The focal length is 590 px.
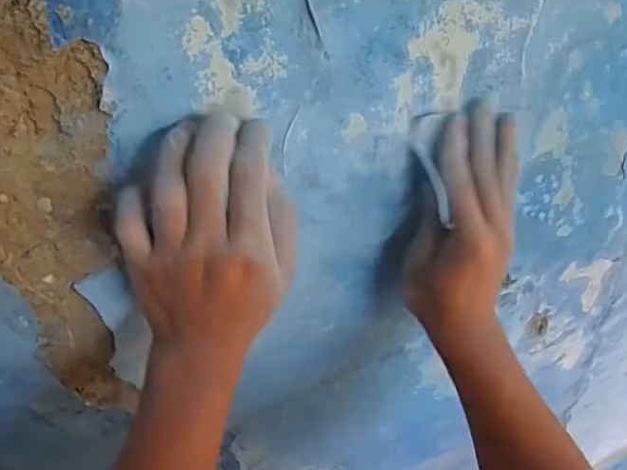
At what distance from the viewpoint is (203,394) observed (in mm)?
332

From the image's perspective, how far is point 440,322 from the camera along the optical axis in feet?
1.360

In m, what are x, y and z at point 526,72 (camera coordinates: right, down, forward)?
(0.140, -0.111, 0.361)

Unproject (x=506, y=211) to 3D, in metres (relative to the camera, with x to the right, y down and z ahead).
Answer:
(0.135, -0.020, 0.399)

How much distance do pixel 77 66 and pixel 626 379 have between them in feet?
3.054

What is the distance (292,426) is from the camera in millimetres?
583

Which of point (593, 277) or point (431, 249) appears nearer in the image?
point (431, 249)

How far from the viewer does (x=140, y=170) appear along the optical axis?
0.311 m

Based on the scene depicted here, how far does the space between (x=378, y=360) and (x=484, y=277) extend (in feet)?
0.625

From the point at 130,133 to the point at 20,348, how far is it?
183 millimetres

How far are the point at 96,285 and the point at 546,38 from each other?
331 mm

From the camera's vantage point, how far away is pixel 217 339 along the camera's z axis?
33.5 centimetres

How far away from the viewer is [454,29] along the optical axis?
324 mm

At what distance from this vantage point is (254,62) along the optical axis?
0.300 m

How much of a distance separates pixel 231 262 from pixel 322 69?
0.385 ft

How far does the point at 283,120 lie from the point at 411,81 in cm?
8.1

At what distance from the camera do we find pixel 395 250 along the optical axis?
441 mm

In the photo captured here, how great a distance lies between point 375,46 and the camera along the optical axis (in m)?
0.318

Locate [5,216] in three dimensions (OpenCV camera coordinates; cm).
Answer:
(-17.4, -1.6, 30.0)
